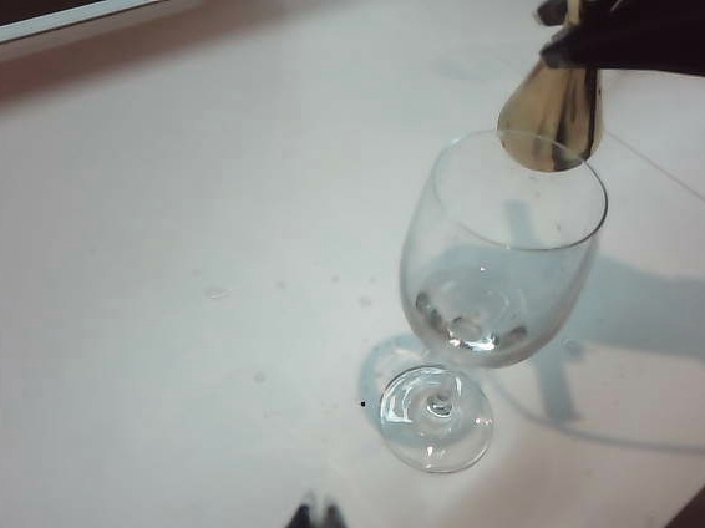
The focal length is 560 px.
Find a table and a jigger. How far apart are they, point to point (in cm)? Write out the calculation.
Table: at (150, 313), depth ≈ 40.0 cm
Jigger: at (551, 118), depth ≈ 25.2 cm
Difference across the image ≈ 25.2 cm
Depth difference = 40.0 - 25.2 = 14.8 cm
Straight-line distance = √(difference across the image² + depth difference²) = √(25.2² + 14.8²) = 29.2 cm
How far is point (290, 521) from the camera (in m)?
0.323
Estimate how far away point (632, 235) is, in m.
0.477
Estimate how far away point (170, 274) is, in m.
0.421
